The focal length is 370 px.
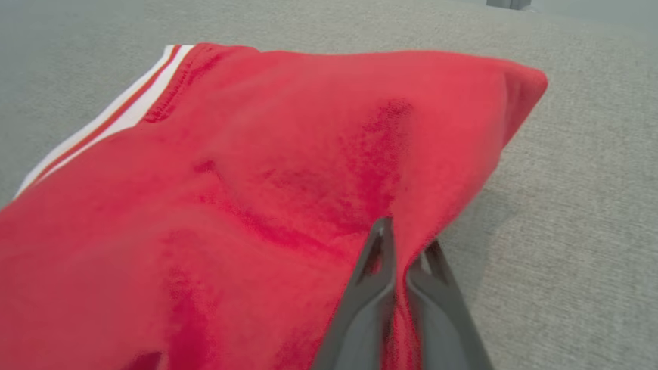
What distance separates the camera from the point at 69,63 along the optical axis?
32.6 centimetres

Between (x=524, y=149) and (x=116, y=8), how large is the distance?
0.407 metres

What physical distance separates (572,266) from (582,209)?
3.2 centimetres

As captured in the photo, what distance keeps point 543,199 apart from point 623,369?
75mm

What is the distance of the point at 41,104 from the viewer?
290 millimetres

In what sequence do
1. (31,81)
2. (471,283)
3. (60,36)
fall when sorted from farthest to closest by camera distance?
1. (60,36)
2. (31,81)
3. (471,283)

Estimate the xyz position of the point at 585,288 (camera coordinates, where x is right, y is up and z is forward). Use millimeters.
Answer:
(99, -40, 130)

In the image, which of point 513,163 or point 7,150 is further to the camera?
point 7,150

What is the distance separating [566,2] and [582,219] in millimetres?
539

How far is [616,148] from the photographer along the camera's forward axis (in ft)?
0.564

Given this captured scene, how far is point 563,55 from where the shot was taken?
23.9 centimetres

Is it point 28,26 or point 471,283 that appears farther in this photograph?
point 28,26

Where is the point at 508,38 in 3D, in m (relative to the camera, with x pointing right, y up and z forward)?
(0.132, 0.108, 0.262)

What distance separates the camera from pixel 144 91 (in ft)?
0.821

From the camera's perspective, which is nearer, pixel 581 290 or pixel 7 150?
pixel 581 290

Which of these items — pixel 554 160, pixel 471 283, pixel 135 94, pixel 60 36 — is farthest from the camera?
pixel 60 36

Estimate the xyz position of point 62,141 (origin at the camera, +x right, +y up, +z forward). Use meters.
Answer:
(-0.164, 0.026, 0.254)

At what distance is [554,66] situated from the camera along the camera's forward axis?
22.9 cm

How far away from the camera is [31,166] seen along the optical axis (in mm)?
244

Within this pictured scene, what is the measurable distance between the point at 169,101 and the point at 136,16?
205mm

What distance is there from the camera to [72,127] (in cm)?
26.2

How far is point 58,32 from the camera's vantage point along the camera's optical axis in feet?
1.246

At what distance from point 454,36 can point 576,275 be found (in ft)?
0.662
